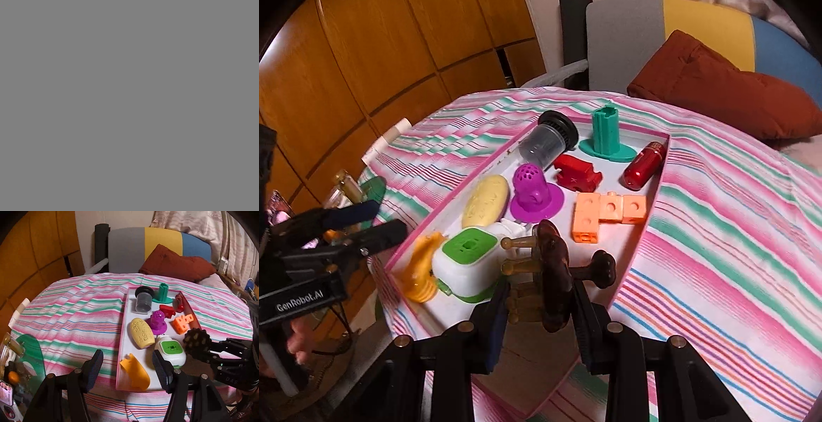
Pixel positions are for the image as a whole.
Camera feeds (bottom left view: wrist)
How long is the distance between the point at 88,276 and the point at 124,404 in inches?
24.39

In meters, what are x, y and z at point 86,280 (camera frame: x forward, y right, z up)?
(0.438, -0.210, 0.221)

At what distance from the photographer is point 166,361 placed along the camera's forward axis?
90 mm

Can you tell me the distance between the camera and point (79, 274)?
1.118 m

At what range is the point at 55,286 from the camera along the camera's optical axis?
1.675 ft

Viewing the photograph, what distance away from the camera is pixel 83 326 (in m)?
0.261

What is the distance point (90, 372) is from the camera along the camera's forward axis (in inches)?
2.93

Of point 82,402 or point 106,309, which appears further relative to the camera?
point 106,309

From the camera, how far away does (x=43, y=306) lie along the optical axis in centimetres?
36.8

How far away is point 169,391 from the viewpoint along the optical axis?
0.200 feet

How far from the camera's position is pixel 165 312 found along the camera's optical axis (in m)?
0.241

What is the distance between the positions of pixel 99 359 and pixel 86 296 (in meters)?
0.320

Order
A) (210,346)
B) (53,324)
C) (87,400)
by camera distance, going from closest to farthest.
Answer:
(210,346)
(87,400)
(53,324)

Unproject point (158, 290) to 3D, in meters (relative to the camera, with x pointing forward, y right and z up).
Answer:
(0.311, 0.103, 0.112)

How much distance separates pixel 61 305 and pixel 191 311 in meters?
0.462

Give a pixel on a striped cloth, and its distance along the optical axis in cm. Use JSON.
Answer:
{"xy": [73, 315], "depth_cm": 29.6}

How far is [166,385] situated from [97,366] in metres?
0.068

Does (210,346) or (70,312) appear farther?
(70,312)
